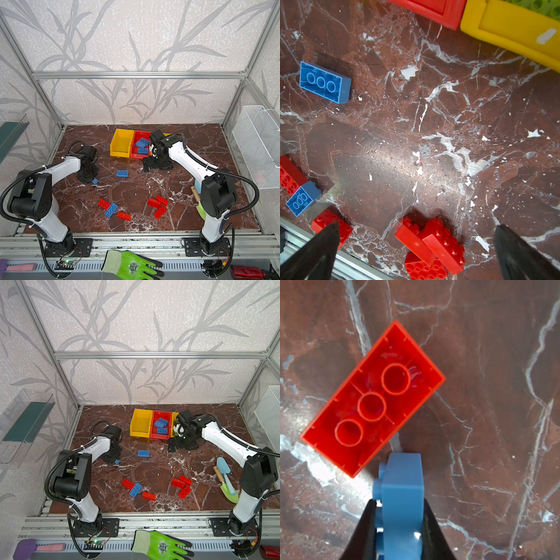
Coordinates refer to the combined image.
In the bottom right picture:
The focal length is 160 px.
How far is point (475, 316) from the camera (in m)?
0.088
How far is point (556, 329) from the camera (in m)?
0.093
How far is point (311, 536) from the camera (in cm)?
11.5
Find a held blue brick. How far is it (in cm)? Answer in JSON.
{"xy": [401, 485], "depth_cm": 7.3}
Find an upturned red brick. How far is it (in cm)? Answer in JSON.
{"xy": [372, 399], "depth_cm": 8.1}
